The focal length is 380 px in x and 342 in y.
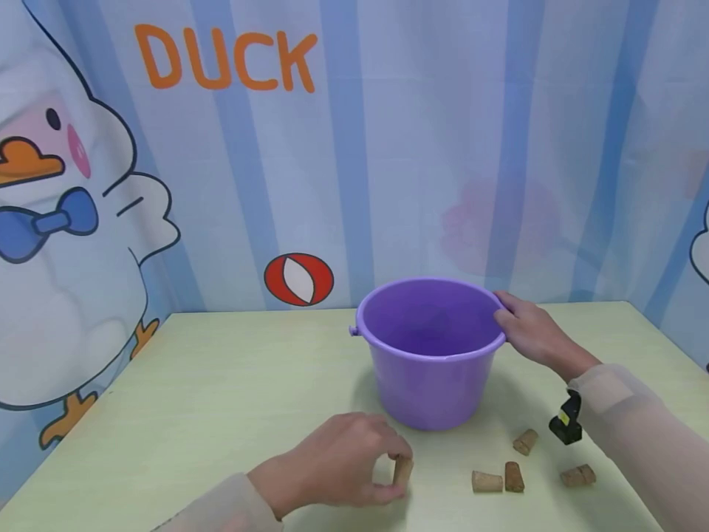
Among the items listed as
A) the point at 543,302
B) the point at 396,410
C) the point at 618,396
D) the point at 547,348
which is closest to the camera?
the point at 618,396

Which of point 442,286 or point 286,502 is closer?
point 286,502

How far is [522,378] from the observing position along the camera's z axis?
24.25 inches

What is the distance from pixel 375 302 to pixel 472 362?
0.179m

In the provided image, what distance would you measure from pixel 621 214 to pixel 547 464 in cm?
51.6

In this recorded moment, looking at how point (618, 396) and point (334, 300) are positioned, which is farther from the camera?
point (334, 300)

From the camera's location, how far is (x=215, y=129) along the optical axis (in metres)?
0.656

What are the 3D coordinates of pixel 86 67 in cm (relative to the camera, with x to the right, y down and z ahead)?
(-40.7, -33.6, 62.3)

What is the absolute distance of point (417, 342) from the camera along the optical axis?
61.6cm

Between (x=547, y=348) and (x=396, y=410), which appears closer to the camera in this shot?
(x=547, y=348)

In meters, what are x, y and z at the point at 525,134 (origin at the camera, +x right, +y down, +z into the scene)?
(0.291, -0.247, 0.627)

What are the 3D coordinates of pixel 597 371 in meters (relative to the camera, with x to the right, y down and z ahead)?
(0.245, 0.117, 0.364)

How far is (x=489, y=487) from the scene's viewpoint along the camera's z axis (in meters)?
0.449

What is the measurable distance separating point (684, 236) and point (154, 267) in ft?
3.232

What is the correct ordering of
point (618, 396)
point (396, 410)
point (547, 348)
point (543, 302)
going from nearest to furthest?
point (618, 396)
point (547, 348)
point (396, 410)
point (543, 302)

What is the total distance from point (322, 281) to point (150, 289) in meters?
0.329

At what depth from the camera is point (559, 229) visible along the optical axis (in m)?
0.712

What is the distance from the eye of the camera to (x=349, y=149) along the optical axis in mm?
660

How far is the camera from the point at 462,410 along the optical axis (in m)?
0.526

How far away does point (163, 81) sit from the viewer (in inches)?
24.41

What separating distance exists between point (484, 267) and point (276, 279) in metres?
0.429

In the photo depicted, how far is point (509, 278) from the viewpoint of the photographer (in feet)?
2.537

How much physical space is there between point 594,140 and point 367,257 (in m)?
0.466
